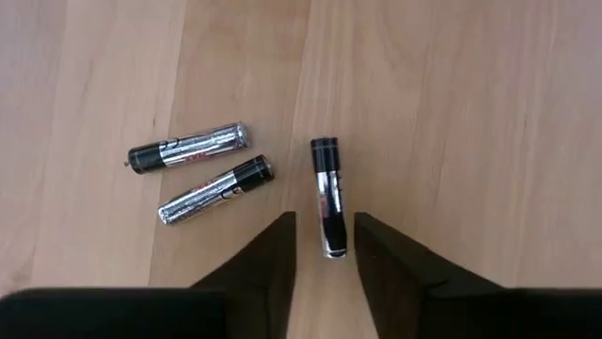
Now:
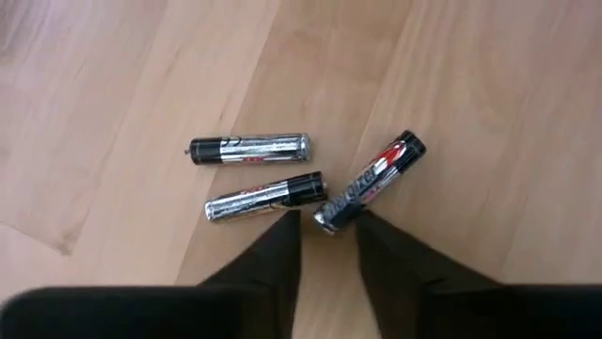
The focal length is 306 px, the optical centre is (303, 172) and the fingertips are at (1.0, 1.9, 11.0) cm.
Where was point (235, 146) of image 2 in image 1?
[175, 148]
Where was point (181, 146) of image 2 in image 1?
[120, 160]
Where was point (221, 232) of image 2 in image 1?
[181, 232]
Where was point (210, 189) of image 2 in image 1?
[160, 194]
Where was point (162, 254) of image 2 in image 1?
[128, 266]
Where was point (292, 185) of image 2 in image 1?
[238, 173]
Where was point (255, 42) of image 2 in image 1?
[170, 43]
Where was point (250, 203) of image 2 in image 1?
[203, 199]
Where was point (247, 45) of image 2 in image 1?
[164, 50]
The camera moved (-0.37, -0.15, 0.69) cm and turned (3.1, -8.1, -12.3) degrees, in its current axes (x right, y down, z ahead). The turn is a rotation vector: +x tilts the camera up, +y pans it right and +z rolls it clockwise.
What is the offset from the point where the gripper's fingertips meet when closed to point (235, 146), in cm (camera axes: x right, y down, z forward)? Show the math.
In image 1: (175, 148)
Lens distortion: small
Without the rotation = (175, 148) rotated by (-3.1, 8.1, 12.3) degrees = (229, 144)
Parallax in x = 229 − 235 = -6 px, too small to triangulate
Depth by eye ≈ 9.8 cm
Right of the camera = (x − centre x) × depth / focal length = (235 − 303) × 9.8 / 306 = -2.2 cm
Down from the camera = (y − centre y) × depth / focal length = (146 − 172) × 9.8 / 306 = -0.8 cm
From the fingertips = (right, down, depth) − fingertips = (-2.2, -0.8, 9.8) − (1.0, 1.9, 11.0) = (-3.2, -2.7, -1.2) cm
Between the fingers? no
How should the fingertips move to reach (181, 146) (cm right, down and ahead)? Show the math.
In image 1: (120, 160)
Lens distortion: small
Without the rotation = (120, 160) rotated by (-3.1, 8.1, 12.3) degrees = (179, 145)
Parallax in x = 179 − 181 = -2 px, too small to triangulate
Depth by eye ≈ 10.9 cm
Right of the camera = (x − centre x) × depth / focal length = (181 − 303) × 10.9 / 306 = -4.3 cm
Down from the camera = (y − centre y) × depth / focal length = (146 − 172) × 10.9 / 306 = -0.9 cm
From the fingertips = (right, down, depth) − fingertips = (-4.3, -0.9, 10.9) − (1.0, 1.9, 11.0) = (-5.3, -2.8, -0.1) cm
Between the fingers? no
